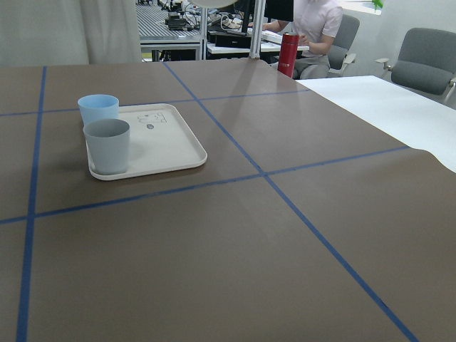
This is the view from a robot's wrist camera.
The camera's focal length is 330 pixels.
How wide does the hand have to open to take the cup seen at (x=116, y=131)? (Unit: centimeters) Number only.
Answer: 6.5
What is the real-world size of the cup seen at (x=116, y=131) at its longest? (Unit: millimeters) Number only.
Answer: 99
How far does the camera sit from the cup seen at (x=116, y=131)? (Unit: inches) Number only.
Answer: 23.6
